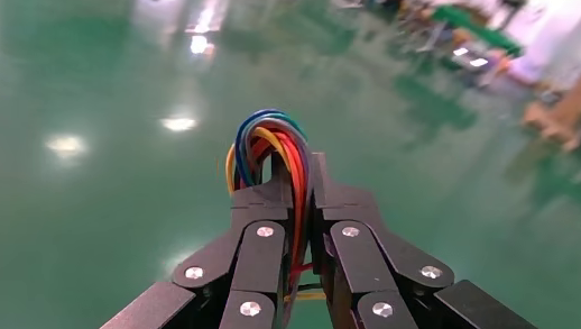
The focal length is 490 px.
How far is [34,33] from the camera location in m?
2.67

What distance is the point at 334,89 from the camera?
3684 millimetres

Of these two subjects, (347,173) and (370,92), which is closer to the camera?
(347,173)

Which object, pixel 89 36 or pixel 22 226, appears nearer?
pixel 22 226

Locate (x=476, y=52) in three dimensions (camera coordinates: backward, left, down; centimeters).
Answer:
(-527.9, -196.5, -119.3)

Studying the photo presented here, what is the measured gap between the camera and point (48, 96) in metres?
2.29

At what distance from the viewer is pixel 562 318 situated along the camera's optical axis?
255.2 cm

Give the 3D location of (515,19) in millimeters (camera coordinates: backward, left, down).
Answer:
(-5483, -2472, -1597)

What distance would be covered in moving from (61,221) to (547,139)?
4313 mm

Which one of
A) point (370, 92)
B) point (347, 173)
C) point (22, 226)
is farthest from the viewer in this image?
point (370, 92)

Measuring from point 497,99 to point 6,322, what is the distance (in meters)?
4.79

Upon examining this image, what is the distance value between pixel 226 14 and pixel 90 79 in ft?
5.79

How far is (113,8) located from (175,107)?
1.17 metres

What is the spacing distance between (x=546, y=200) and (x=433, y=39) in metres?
2.52

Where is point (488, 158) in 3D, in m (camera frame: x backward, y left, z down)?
(-3.752, -1.485, -0.043)

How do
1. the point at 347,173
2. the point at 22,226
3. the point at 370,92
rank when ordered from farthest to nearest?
the point at 370,92, the point at 347,173, the point at 22,226

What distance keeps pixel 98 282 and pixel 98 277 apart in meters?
0.02

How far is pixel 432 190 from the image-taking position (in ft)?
10.08

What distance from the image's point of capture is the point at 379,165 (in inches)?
120.22

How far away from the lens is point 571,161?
439.5 centimetres

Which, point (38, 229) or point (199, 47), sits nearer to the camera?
point (38, 229)

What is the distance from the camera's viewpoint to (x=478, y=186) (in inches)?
131.48

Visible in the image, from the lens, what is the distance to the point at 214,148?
8.191ft
